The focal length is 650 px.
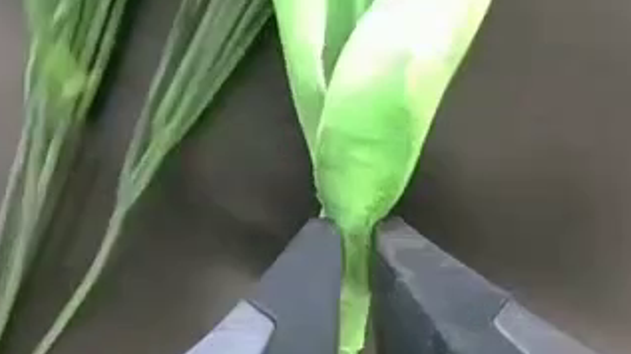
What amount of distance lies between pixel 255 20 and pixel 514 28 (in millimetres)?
51

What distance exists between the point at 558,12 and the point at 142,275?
0.099 metres

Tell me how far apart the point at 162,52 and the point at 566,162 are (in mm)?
83

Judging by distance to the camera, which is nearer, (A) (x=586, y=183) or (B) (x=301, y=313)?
(B) (x=301, y=313)

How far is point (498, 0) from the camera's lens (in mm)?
125

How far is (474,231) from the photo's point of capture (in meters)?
0.132

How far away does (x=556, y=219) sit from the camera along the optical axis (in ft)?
0.435

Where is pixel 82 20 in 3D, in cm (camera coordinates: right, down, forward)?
(-4.4, -3.0, 12.0)

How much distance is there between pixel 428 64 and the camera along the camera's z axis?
0.101m

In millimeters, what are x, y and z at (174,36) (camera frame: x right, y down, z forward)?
(-27, -27, 122)

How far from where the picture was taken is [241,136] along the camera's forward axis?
0.127 m

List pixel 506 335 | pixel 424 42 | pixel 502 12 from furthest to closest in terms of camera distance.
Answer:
pixel 502 12, pixel 424 42, pixel 506 335

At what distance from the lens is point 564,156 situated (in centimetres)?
13.0

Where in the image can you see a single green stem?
(355,285)

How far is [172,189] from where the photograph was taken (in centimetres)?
12.9

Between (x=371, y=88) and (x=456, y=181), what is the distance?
0.130 feet

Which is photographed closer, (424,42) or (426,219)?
(424,42)

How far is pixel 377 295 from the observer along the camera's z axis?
97 millimetres
